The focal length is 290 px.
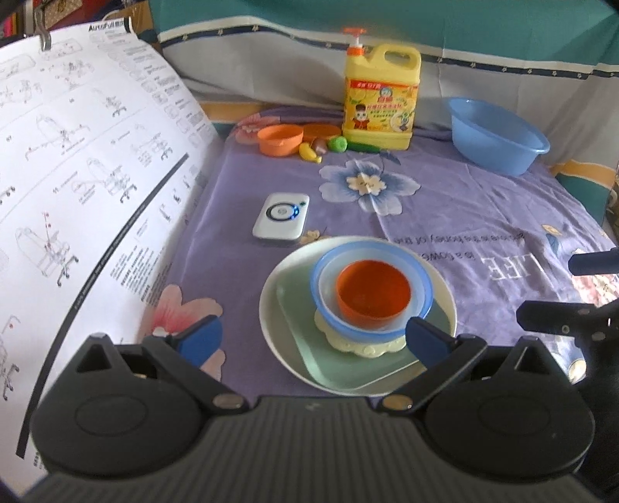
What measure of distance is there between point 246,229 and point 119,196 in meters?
0.19

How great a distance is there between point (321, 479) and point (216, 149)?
695mm

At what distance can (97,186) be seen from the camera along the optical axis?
295 mm

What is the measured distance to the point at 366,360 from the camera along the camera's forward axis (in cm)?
22.6

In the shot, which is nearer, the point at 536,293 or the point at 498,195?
the point at 536,293

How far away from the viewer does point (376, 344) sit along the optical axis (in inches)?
8.29

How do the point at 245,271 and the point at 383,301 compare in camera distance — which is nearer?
the point at 383,301

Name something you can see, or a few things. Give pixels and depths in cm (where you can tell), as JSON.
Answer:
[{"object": "orange bowl", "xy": [371, 294], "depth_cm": 24.7}, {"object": "yellow detergent jug", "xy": [381, 101], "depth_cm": 49.5}, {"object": "white round plate", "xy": [271, 329], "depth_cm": 24.4}, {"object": "orange cup", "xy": [281, 139]}, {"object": "blue basin", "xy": [495, 136], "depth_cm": 44.0}, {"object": "blue bowl", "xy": [329, 310], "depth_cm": 22.0}]

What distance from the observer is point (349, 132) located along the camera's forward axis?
1.805 ft

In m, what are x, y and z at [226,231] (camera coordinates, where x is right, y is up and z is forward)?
(-0.112, 0.020, 0.369)

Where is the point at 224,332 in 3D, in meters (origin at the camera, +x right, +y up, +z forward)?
(-0.085, -0.084, 0.264)

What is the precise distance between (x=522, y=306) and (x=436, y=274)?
146 mm

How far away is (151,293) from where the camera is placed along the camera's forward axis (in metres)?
0.32

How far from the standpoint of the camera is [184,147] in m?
0.50

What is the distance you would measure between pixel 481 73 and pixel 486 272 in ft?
1.87

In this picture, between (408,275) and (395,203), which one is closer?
(408,275)

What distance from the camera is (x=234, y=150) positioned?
55.0 cm

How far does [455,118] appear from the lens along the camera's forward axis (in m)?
0.53
